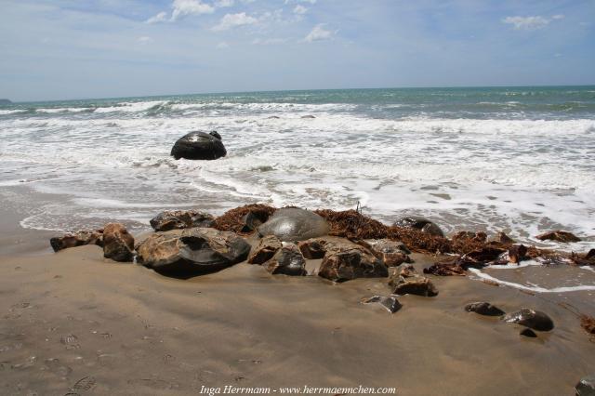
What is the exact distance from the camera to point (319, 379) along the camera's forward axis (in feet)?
7.43

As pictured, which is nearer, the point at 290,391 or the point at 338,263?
the point at 290,391

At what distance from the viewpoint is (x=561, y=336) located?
2900mm

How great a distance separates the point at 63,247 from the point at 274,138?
10.2 meters

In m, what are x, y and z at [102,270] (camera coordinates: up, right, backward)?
(-0.66, -1.75, -3.80)

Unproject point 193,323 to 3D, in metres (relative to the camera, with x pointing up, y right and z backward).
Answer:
(-0.84, -0.70, -2.83)

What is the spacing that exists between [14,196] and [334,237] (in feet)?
18.6

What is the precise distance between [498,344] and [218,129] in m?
16.5

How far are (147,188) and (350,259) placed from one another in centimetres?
526

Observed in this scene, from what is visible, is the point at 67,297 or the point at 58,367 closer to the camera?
the point at 58,367

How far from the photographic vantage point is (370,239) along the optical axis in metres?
5.09

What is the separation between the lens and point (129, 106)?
132ft

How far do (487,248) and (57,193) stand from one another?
271 inches

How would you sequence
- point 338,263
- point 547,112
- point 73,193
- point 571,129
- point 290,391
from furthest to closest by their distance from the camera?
1. point 547,112
2. point 571,129
3. point 73,193
4. point 338,263
5. point 290,391

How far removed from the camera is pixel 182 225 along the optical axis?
5.15 m

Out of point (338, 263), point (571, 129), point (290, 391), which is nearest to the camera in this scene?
point (290, 391)

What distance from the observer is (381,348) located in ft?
8.59

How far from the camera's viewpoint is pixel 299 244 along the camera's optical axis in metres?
4.62

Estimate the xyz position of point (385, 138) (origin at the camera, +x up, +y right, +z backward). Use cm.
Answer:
(191, 285, -1369)

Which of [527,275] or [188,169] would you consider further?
[188,169]

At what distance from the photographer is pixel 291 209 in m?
5.39

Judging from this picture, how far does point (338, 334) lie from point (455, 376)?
29.0 inches

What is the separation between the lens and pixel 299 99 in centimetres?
4403
